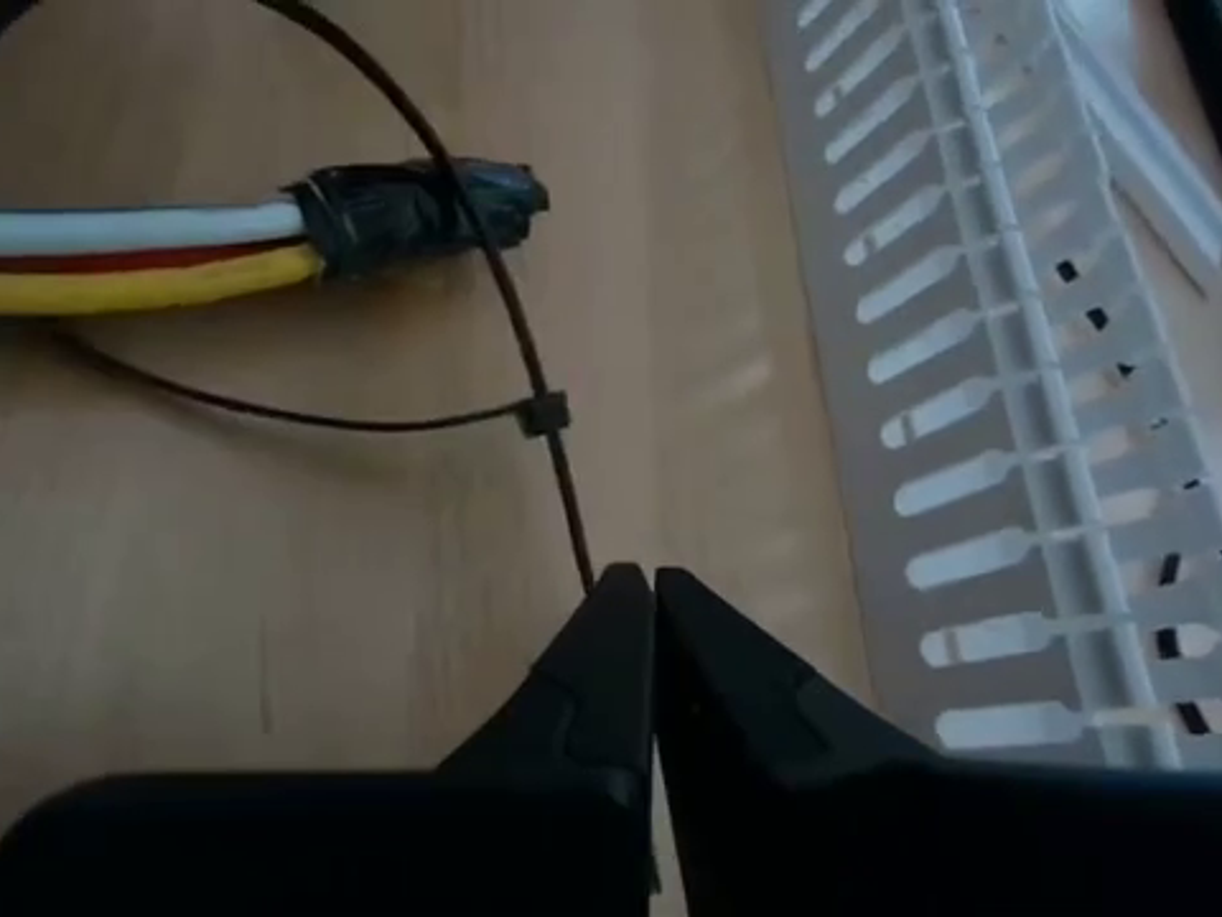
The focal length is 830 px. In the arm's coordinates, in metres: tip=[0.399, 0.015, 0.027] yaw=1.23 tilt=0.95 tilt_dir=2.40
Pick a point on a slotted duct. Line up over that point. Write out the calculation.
Slotted duct: pixel (1014, 383)
Spot straight below the gripper: (536, 652)
Error right in the picture ~ 0.081 m
Error up in the picture ~ 0.053 m
Picture right, in the arm's axes = (cos(yaw), sin(yaw)) = (cos(1.23), sin(1.23)) = (0.334, 0.942)
Picture up, in the arm's axes = (-sin(yaw), cos(yaw)) = (-0.942, 0.334)
Move = error right * picture right + error up * picture up = 0.081 * (0.334, 0.942) + 0.053 * (-0.942, 0.334) = (-0.023, 0.094) m
Target = tip + move = (0.399, 0.015) + (-0.023, 0.094) = (0.376, 0.109) m
Distance to move = sqrt((-0.023)**2 + 0.094**2) = 0.097 m
Lined up already (within 0.02 m)? 0.097 >= 0.02, so no
